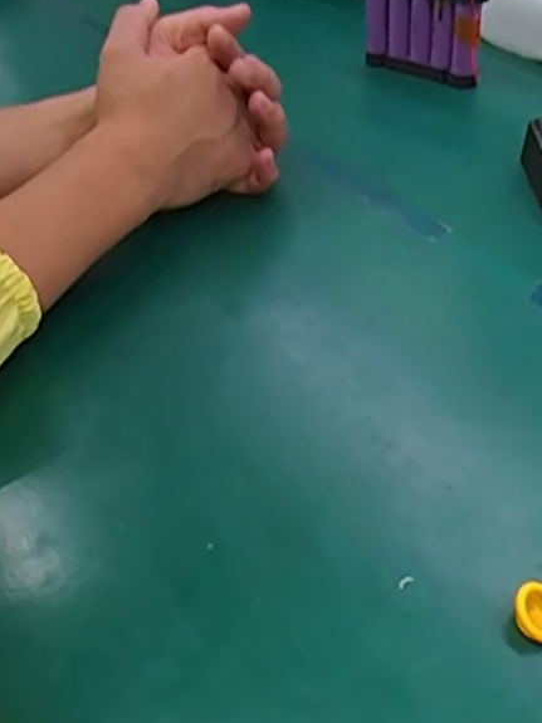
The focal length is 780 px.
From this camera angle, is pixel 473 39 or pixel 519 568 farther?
pixel 473 39

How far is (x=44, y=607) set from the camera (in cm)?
33.0

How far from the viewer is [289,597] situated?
1.076 ft

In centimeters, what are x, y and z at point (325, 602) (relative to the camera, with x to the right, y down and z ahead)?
(2.2, 10.0, 32.5)

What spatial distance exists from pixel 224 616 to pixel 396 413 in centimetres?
13.8

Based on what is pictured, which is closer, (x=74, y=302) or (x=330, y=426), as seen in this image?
(x=330, y=426)

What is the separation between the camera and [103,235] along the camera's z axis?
1.546ft

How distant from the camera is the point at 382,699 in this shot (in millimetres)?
297

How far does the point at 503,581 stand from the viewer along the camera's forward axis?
33.0cm

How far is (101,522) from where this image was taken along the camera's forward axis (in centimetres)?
36.2

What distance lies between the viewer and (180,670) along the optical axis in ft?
1.006

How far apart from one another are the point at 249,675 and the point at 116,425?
0.499 feet

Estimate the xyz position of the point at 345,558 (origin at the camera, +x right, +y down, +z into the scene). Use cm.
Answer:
(3.2, 8.6, 34.0)

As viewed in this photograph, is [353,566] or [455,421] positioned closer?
[353,566]

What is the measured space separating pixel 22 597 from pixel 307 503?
130 mm

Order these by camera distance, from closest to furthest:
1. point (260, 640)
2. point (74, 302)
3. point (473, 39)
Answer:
point (260, 640), point (74, 302), point (473, 39)

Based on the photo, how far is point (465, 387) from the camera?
16.14 inches

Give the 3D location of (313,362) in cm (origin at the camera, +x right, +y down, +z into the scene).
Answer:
(2.3, 0.1, 42.5)

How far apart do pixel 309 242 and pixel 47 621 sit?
0.286m

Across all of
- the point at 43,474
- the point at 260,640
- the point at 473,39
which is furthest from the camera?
the point at 473,39

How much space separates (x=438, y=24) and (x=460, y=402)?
394 mm

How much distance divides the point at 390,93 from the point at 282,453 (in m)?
0.446

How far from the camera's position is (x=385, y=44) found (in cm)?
69.9
